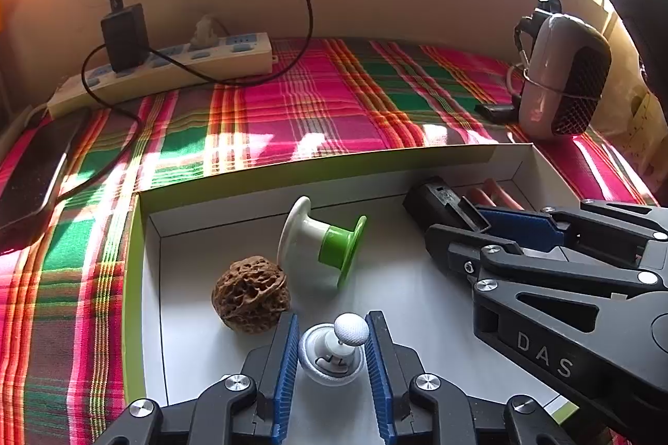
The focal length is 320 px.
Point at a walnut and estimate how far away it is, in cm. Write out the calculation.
Location: (250, 295)
Edge pixels: (227, 326), (277, 265)
Size in the image = sqrt((277 - 227)**2 + (326 - 265)**2) = 79 px
Actual size ~ 3.1 cm
Distance = focal length * actual size / size in the image = 320 * 3.1 / 79 = 12.6 cm
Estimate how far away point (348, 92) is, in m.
0.27
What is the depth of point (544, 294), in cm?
7.5
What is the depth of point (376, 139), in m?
0.22
